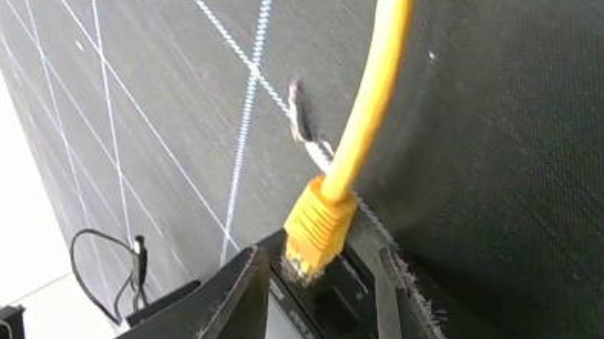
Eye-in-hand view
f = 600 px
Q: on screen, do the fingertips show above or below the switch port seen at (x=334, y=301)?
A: above
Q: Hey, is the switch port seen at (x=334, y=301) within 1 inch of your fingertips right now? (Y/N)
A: Y
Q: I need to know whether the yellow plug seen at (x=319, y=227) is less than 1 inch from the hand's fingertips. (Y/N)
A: Y
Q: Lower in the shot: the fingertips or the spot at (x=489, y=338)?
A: the spot at (x=489, y=338)
